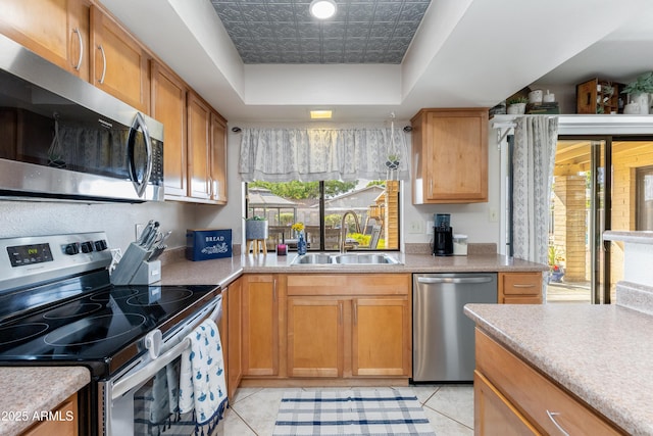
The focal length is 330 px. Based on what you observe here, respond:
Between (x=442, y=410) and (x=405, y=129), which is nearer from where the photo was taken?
(x=442, y=410)

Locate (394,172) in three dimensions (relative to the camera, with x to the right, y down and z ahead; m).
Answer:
(0.61, -0.41, 3.00)

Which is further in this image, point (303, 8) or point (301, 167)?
point (301, 167)

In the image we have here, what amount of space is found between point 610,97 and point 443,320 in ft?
8.06

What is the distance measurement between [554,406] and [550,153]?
259cm

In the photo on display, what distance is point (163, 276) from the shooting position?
1.96 meters

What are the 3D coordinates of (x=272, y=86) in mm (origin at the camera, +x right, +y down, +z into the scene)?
(-413, -1015, 2576)

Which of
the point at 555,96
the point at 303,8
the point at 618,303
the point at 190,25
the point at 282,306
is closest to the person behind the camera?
the point at 618,303

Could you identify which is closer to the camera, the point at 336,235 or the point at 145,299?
the point at 145,299

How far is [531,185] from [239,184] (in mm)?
2510

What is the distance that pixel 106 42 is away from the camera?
1.40m

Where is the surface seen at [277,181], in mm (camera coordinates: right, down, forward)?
(-448, -333, 3027)

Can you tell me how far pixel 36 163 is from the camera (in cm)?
96

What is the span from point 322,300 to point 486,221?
5.46ft

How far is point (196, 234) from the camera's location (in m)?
2.55

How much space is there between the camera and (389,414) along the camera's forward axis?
2.04m

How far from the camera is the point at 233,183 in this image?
9.95 ft

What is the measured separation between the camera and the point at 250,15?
6.47 feet

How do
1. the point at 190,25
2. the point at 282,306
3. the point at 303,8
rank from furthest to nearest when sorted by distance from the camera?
the point at 282,306, the point at 303,8, the point at 190,25

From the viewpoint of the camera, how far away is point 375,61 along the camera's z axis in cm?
254

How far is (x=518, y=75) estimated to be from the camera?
208cm

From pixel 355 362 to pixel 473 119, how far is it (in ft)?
6.73

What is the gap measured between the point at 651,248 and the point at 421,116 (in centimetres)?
186
